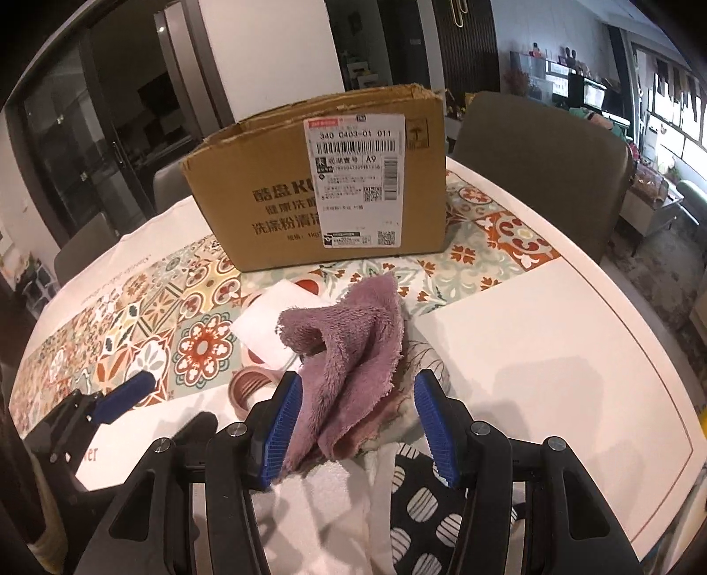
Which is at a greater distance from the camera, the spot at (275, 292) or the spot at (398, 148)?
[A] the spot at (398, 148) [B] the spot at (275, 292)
B
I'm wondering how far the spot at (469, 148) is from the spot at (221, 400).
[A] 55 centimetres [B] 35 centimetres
A
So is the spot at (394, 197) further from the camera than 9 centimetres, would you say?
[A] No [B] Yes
B
